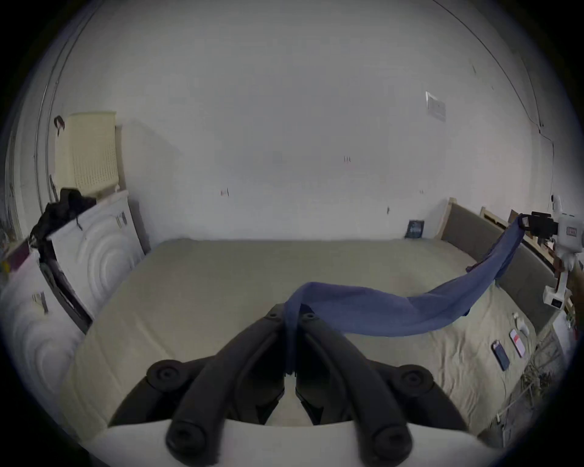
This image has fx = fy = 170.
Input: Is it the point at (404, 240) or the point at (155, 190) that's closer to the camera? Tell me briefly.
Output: Looks like the point at (155, 190).
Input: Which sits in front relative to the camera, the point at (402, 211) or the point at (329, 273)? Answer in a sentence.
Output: That would be the point at (329, 273).
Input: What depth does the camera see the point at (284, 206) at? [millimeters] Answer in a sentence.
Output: The camera is 930 mm from the point at (284, 206).
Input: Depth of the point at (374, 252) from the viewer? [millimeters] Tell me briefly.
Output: Around 891 mm.
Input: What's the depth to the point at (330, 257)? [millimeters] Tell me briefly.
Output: About 825 mm from the camera.
